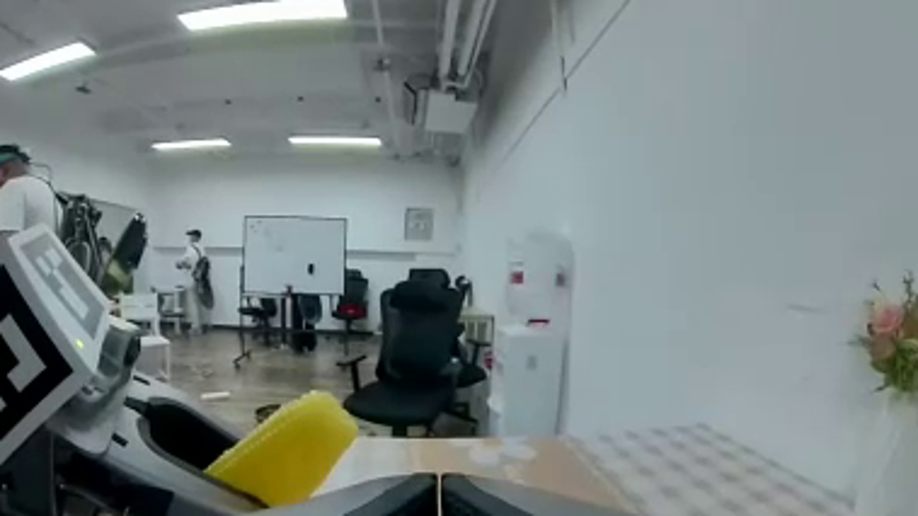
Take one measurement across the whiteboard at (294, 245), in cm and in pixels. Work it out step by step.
Physical span: about 79.5 cm
Opposite edges: (294, 216), (294, 289)
Span in pixels = 289 - 216 = 73 px
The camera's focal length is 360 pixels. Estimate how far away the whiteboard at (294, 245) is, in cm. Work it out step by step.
Depth = focal length * physical span / span in pixels = 360 * 79.5 / 73 = 392.1 cm
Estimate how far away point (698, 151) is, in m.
0.831
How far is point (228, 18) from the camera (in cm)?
188.6
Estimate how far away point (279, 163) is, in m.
4.631
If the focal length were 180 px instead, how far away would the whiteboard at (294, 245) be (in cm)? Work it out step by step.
Depth = focal length * physical span / span in pixels = 180 * 79.5 / 73 = 196.0 cm
